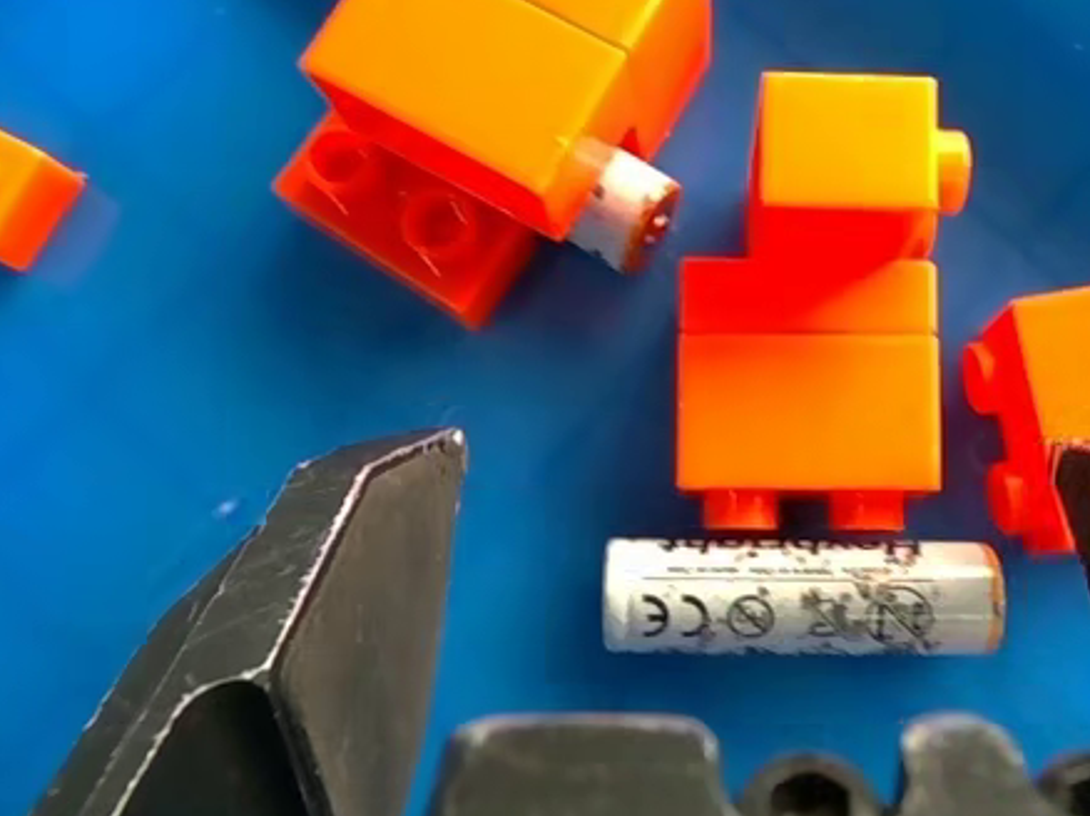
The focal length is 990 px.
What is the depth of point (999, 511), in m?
0.122
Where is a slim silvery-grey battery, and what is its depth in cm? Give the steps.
Pixel: (805, 595)
Opposite edges: (603, 596), (1003, 599)
Span in pixels = √((1003 − 603)² + (599 − 596)²) = 400 px
True span ≈ 4.7 cm
Depth = focal length × true span / span in pixels = 990 × 4.7 / 400 = 11.6 cm
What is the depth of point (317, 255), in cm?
13.8
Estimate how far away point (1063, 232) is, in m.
0.138
